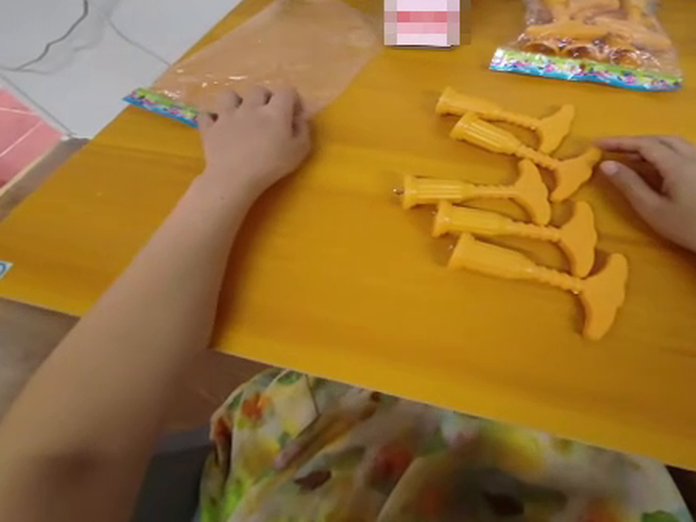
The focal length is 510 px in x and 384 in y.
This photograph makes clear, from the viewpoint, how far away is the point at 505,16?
475 mm

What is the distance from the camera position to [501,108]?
402 mm

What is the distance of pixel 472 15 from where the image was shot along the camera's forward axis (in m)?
0.48

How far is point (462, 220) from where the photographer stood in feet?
1.14

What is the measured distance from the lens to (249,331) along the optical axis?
0.37m

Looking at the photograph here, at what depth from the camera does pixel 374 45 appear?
482 millimetres

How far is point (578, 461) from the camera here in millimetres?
435

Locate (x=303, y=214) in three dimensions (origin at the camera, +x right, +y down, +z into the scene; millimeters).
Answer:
(-33, -48, 397)

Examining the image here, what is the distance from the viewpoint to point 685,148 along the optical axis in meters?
0.33

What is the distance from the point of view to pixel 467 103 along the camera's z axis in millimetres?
399

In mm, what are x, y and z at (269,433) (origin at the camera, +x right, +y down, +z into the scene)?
(-76, 226, 607)

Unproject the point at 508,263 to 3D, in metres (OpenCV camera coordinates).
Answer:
(0.105, 0.002, 0.327)
